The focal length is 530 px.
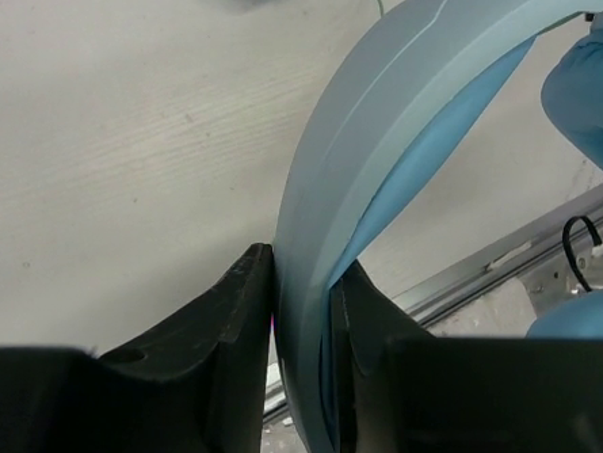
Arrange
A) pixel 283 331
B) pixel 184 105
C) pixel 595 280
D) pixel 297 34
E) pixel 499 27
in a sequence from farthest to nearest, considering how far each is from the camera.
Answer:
pixel 595 280 → pixel 297 34 → pixel 184 105 → pixel 283 331 → pixel 499 27

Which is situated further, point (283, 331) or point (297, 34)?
point (297, 34)

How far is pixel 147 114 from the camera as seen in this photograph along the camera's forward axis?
0.408 meters

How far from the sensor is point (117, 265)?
1.301 feet

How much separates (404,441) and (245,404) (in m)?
0.062

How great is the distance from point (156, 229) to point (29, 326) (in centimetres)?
10.8

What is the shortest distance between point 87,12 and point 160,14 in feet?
0.178

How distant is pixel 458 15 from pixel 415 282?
0.395m

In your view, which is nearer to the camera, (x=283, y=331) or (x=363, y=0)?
(x=283, y=331)

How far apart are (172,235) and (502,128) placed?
342mm

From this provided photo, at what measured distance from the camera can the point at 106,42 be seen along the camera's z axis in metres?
0.400

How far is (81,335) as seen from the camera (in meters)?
0.386

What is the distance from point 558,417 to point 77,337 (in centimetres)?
40.1

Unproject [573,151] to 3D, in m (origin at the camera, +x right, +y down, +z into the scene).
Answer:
(0.297, -0.082, 0.561)

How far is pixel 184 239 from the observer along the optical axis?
414 mm

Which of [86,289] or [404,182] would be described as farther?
[86,289]

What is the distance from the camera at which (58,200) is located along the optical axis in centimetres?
38.5

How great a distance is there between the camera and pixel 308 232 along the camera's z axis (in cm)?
11.3

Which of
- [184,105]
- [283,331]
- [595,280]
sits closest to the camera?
[283,331]

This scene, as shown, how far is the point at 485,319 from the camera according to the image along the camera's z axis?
49.8 centimetres

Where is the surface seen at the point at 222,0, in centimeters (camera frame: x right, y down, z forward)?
(-6.6, -18.8, 43.3)

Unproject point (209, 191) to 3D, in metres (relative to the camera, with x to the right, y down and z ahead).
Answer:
(-0.073, -0.028, 0.423)

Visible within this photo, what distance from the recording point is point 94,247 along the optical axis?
0.391 m
